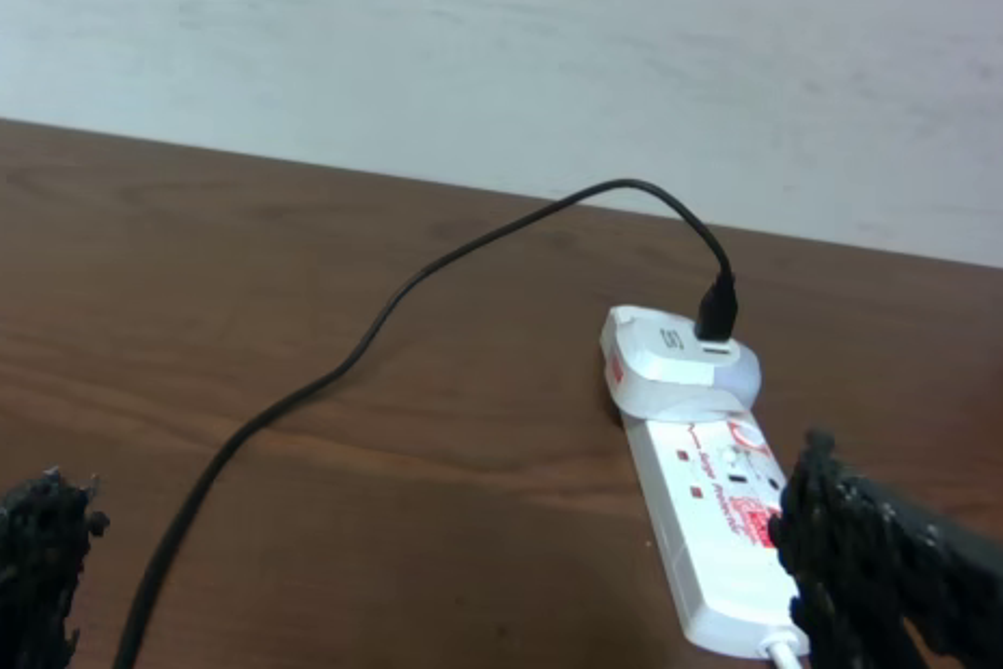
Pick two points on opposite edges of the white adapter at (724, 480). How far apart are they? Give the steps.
True span ≈ 6.0 cm
Edges: (646, 499), (779, 468)
Span in pixels = √((779 - 646)² + (499 - 468)²) = 137 px
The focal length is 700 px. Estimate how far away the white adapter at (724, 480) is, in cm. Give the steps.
Distance from the camera = focal length · true span / span in pixels = 700 · 6.0 / 137 = 30.7 cm
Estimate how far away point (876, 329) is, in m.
0.470
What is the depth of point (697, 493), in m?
0.298
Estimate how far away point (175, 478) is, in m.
0.306
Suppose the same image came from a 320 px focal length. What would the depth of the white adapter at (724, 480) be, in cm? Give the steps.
Distance from the camera = focal length · true span / span in pixels = 320 · 6.0 / 137 = 14.0 cm
